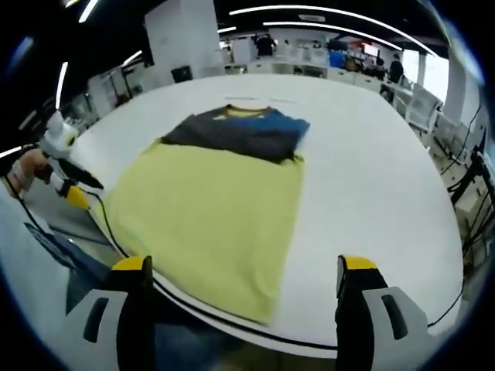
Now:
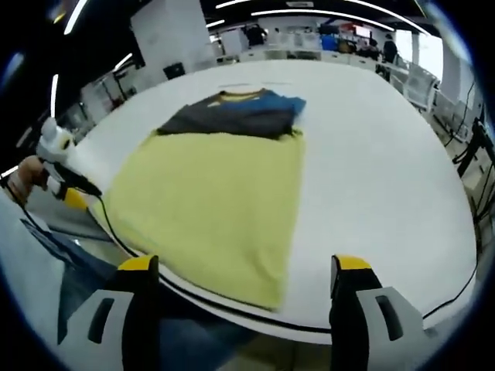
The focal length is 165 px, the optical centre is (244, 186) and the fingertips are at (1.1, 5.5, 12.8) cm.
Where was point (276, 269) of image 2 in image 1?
[269, 288]
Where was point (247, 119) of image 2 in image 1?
[251, 138]
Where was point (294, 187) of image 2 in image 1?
[291, 213]
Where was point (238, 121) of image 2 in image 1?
[242, 140]
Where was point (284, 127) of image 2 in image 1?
[286, 151]
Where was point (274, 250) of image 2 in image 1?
[268, 270]
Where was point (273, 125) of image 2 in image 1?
[276, 148]
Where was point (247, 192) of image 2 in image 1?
[246, 214]
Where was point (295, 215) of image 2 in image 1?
[290, 239]
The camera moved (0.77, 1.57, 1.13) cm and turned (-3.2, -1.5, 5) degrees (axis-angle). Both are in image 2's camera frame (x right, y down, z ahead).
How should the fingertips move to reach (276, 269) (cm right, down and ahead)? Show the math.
Same point in image 1: (269, 288)
Lens distortion: too large to triangulate
Depth ≈ 12.7 cm
Right of the camera ≈ 2.8 cm
Down from the camera ≈ 7.2 cm
From the fingertips = (right, down, depth) - fingertips = (2.8, 7.2, 12.7) - (1.1, 5.5, 12.8) = (1.7, 1.7, -0.1) cm
If I closed now, would that point be between the fingertips? maybe
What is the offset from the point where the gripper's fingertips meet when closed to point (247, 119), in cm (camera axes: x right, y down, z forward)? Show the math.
Same point in image 1: (251, 138)
Lens distortion: small
Without the rotation = (251, 138) rotated by (3.2, 1.5, -5) degrees = (251, 127)
Parallax in y = 127 - 119 = 8 px, too small to triangulate
Depth ≈ 29.1 cm
Right of the camera ≈ 0.6 cm
Down from the camera ≈ -12.6 cm
From the fingertips = (right, down, depth) - fingertips = (0.6, -12.6, 29.1) - (1.1, 5.5, 12.8) = (-0.5, -18.1, 16.3) cm
If I closed now, would that point be between the fingertips? no
